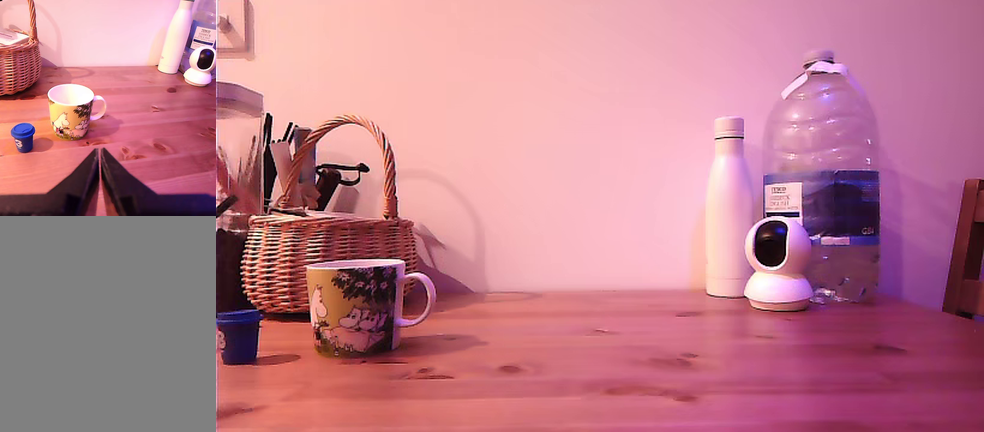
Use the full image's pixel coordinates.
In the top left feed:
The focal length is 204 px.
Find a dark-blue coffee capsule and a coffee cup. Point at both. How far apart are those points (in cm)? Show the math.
Dark-blue coffee capsule: pixel (23, 137), depth ≈ 31.2 cm
Coffee cup: pixel (72, 111), depth ≈ 33.5 cm
Offset in the image plane ≈ 8.3 cm
Depth offset = 33.5 - 31.2 = 2.3 cm
Total distance = sqrt(offset in the image plane^2 + depth offset^2) = sqrt(8.3^2 + 2.3^2) = 8.6 cm
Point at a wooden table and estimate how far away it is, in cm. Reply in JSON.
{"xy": [161, 130], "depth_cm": 42.1}
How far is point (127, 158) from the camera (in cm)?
34.5
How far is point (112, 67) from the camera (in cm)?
73.0
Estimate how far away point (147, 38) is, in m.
0.73
